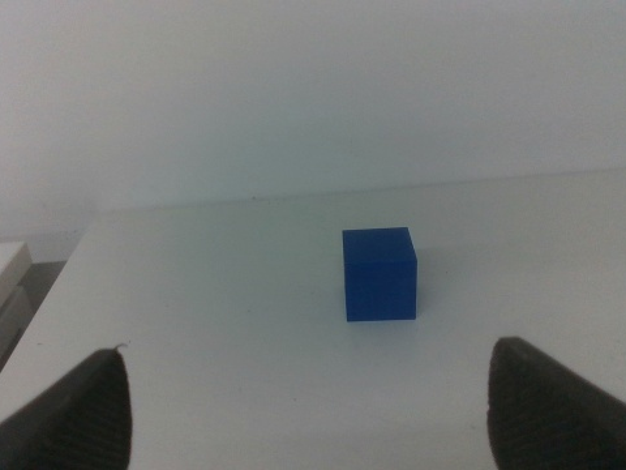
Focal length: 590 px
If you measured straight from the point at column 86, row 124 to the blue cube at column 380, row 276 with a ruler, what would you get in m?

distance from the point at column 86, row 124 to the blue cube at column 380, row 276 is roughly 0.360 m

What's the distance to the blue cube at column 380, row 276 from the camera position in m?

The camera sees the blue cube at column 380, row 276 at a depth of 0.407 m.

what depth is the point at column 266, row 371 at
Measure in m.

The z-distance from the camera to the point at column 266, row 371 is 0.391 m.

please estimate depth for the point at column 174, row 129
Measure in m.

The camera's distance to the point at column 174, row 129 comes out to 0.600 m.

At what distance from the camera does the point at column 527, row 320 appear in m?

The point at column 527, row 320 appears at a camera distance of 0.418 m.

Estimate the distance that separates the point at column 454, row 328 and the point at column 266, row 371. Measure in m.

A straight line from the point at column 454, row 328 to the point at column 266, row 371 would be 0.135 m long.

